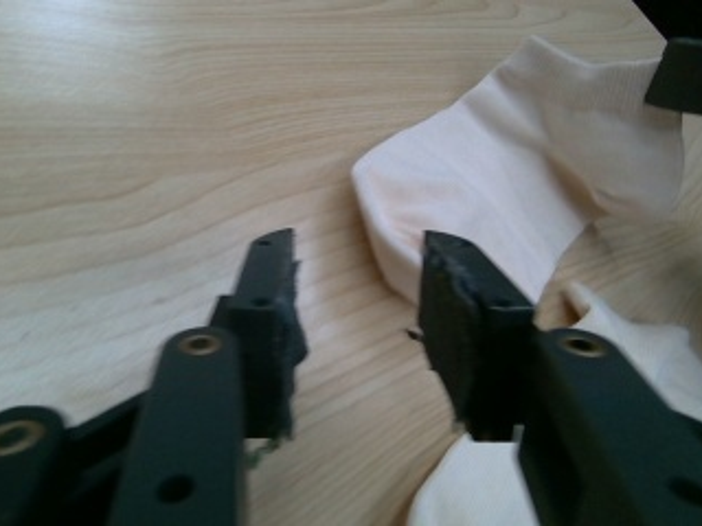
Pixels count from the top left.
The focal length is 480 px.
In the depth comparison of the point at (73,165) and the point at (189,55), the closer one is the point at (73,165).
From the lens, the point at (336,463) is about twelve centimetres away.
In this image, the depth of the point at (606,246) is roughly twenty-three centimetres.
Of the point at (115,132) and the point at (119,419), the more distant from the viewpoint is the point at (115,132).
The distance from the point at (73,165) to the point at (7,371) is six centimetres.
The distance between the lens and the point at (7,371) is nine centimetres.
